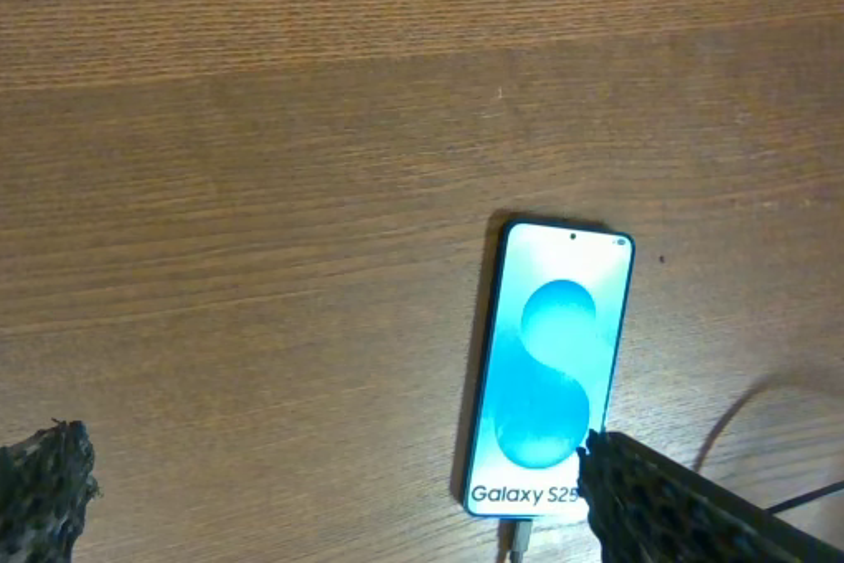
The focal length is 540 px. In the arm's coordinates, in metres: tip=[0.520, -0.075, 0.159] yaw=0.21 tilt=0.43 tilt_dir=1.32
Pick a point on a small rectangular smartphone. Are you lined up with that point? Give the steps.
Small rectangular smartphone: pixel (563, 270)
Going straight down, the gripper lands at: (272, 310)
Error right in the picture ≈ 0.149 m
Error up in the picture ≈ 0.019 m
Picture right, in the arm's axes = (cos(yaw), sin(yaw)) = (cos(0.21), sin(0.21)) = (0.978, 0.208)
Picture up, in the arm's axes = (-sin(yaw), cos(yaw)) = (-0.208, 0.978)
Move = error right × picture right + error up × picture up = 0.149 × (0.978, 0.208) + 0.019 × (-0.208, 0.978) = (0.142, 0.050) m
Target = tip + move = (0.520, -0.075) + (0.142, 0.050) = (0.662, -0.025) m
Distance to move = √(0.142² + 0.050²) = 0.151 m
Lined up (within 0.02 m)? 0.151 ≥ 0.02, so no
